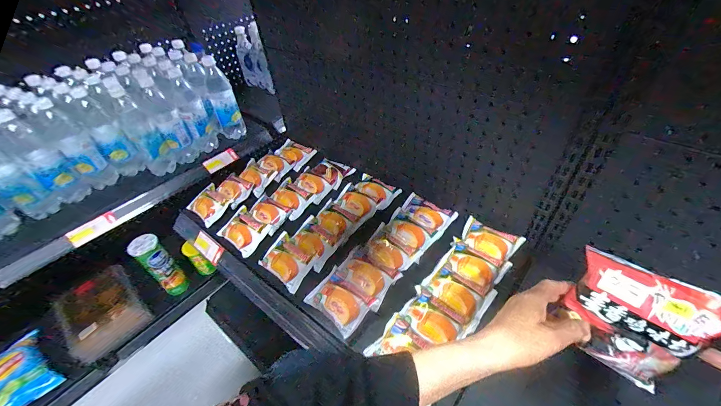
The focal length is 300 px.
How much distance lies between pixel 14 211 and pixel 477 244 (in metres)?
0.943

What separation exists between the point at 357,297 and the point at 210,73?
0.663 m

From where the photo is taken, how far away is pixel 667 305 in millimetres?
303

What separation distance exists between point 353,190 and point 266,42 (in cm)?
38.3

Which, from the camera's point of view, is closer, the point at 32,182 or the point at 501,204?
the point at 501,204

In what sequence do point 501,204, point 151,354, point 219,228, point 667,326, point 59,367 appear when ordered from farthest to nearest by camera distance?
point 151,354 > point 59,367 > point 219,228 > point 501,204 > point 667,326

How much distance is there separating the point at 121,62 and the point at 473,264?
3.263ft

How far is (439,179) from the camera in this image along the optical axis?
620 millimetres

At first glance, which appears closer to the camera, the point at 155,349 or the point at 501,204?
the point at 501,204

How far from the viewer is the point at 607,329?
0.346m

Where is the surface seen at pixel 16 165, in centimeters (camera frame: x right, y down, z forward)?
(-70.7, -7.8, 62.4)

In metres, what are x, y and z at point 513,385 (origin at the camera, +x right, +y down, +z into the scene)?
(0.205, 0.245, 0.406)

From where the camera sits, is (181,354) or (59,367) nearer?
(59,367)

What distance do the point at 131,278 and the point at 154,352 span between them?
0.724 feet

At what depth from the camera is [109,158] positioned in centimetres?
73.4

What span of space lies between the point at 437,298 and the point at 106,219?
723 mm

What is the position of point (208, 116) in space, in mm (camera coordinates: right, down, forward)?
(-401, -228, 799)

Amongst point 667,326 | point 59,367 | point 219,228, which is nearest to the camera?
point 667,326

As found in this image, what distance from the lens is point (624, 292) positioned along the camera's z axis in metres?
0.321

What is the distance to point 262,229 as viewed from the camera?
1.982ft

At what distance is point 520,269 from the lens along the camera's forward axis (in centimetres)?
54.4

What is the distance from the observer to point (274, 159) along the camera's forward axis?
76.5 cm

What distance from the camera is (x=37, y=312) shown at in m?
0.749
